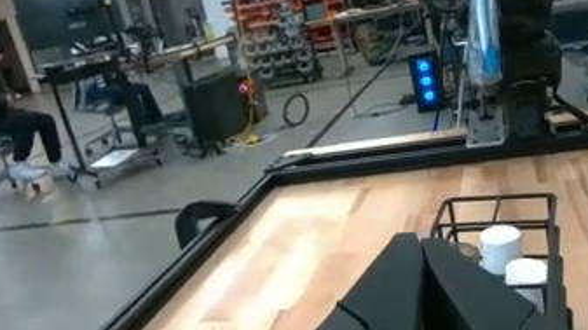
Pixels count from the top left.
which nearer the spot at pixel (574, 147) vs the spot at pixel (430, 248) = spot at pixel (430, 248)
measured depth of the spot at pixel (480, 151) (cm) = 69.1
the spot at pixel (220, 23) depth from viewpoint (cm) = 498.1
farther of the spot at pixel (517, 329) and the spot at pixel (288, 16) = spot at pixel (288, 16)
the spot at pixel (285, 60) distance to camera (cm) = 480.3
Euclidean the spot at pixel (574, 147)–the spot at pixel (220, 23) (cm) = 458.8
